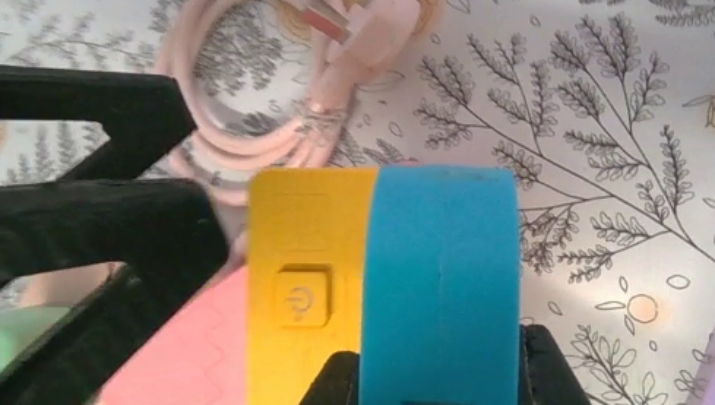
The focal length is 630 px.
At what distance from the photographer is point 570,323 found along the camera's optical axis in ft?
0.681

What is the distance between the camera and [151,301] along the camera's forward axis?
0.320ft

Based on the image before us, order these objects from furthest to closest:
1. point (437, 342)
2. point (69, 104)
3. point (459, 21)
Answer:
point (459, 21) > point (69, 104) > point (437, 342)

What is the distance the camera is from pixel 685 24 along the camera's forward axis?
190 millimetres

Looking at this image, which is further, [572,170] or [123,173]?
[572,170]

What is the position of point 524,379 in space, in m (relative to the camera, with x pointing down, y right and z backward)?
(0.021, 0.020, -0.076)

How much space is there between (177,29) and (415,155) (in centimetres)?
12.5

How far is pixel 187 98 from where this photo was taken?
28.0 cm

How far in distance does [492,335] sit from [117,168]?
102mm

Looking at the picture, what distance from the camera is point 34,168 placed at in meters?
0.340

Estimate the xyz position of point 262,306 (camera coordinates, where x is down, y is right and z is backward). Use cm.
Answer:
(2.3, -2.1, -14.5)

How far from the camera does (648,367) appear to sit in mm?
196

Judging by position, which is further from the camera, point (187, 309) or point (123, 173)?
point (187, 309)

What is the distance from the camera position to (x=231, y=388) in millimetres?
205

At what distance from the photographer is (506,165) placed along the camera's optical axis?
218mm

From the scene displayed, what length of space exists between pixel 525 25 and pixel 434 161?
58 mm

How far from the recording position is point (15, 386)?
0.094 metres

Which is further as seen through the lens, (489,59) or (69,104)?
(489,59)

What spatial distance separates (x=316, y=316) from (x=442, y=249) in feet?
0.250

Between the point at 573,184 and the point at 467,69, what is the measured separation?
5.7cm

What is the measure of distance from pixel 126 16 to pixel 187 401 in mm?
194

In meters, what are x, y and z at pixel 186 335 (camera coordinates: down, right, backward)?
(0.043, -0.055, -0.208)

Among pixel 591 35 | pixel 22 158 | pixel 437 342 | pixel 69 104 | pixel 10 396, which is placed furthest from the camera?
pixel 22 158
